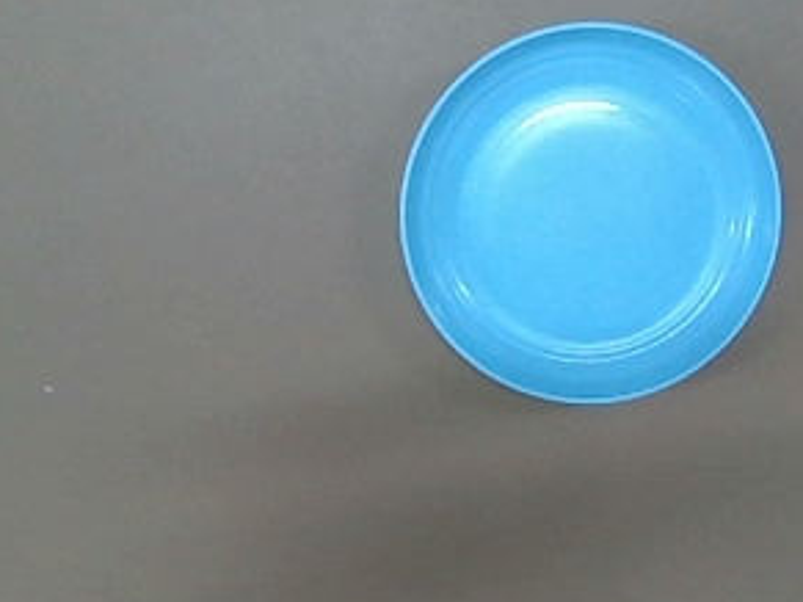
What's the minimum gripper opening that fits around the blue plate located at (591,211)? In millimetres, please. 196 millimetres, roughly.
